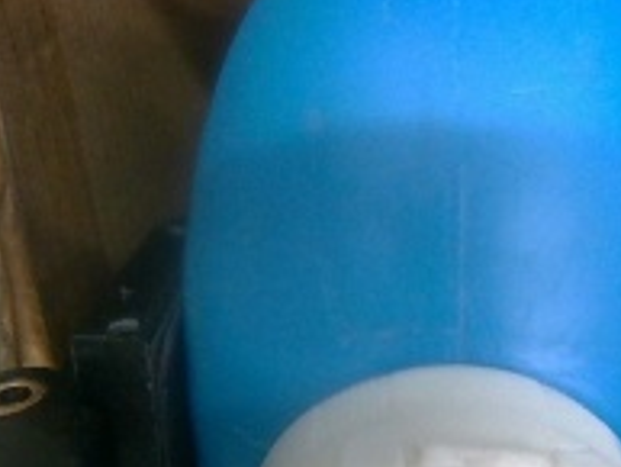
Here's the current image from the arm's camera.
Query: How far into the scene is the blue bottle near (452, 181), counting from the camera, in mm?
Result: 67 millimetres
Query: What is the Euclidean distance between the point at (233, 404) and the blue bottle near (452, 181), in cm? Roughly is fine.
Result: 3 centimetres
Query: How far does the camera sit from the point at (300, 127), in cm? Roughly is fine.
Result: 7 centimetres
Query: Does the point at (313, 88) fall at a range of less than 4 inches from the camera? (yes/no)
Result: yes
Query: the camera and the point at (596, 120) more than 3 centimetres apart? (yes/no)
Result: yes
